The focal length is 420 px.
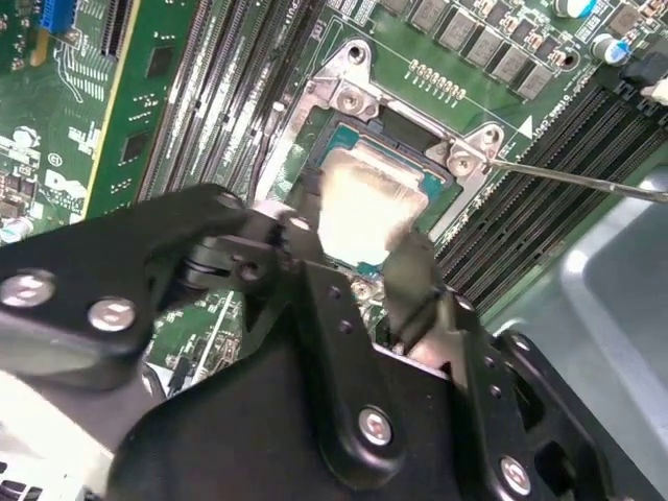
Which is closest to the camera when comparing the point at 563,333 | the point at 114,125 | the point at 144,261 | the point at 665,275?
the point at 144,261

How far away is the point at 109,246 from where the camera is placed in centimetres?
7.3

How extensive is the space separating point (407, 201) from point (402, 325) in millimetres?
48

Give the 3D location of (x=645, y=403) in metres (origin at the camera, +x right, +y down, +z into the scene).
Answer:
(0.098, 0.048, 0.128)

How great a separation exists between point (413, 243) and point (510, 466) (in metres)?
0.090

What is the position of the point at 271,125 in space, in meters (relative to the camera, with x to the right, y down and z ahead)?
(-0.021, -0.044, 0.147)

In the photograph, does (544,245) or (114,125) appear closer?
(114,125)

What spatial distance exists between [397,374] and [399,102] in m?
0.093

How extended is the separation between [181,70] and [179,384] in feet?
0.543

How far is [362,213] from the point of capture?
0.159 meters

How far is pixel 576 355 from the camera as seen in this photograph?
15.6cm

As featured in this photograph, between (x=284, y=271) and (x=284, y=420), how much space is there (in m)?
0.040

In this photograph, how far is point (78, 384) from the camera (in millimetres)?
58

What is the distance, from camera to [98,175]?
125 mm

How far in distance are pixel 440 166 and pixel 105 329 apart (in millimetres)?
126

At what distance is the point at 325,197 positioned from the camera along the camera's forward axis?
0.156 m

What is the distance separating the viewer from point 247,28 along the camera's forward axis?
12.8 cm

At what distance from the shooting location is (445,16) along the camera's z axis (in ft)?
0.410

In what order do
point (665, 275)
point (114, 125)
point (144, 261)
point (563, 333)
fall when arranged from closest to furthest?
point (144, 261), point (114, 125), point (665, 275), point (563, 333)

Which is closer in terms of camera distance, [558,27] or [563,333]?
[558,27]

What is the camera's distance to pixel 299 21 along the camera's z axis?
5.01 inches

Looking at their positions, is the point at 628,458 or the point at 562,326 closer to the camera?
the point at 628,458

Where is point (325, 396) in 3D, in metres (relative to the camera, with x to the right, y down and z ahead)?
(-0.001, 0.023, 0.065)
